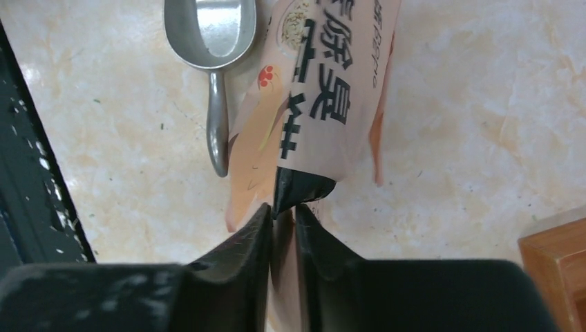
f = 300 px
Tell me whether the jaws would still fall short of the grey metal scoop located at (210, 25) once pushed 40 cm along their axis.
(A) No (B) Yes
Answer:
(A) No
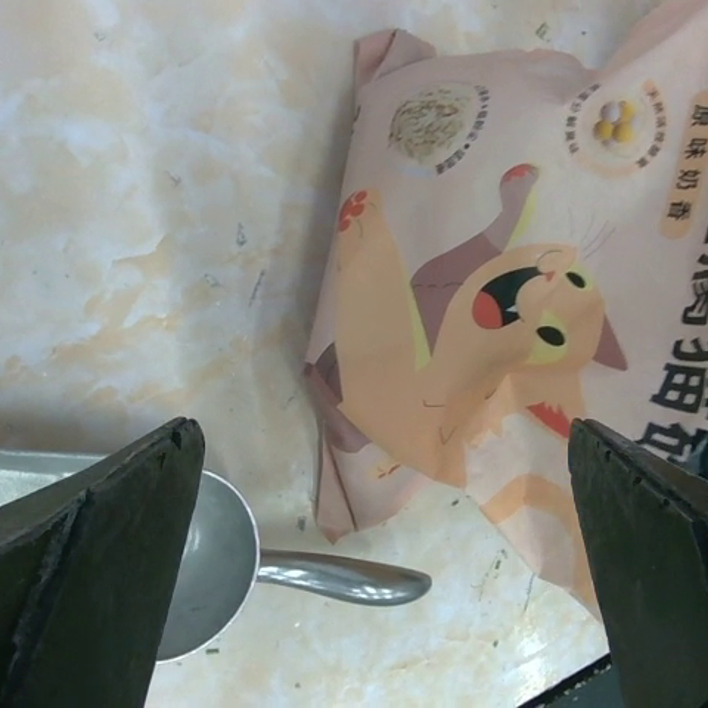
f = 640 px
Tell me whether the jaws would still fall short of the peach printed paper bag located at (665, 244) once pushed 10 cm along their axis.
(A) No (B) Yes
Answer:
(A) No
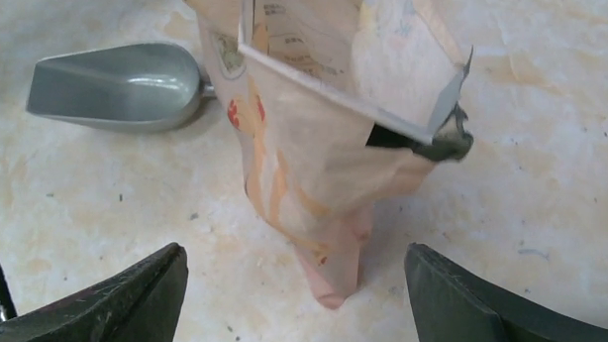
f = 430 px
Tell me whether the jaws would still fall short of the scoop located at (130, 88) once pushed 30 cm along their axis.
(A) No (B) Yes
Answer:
(A) No
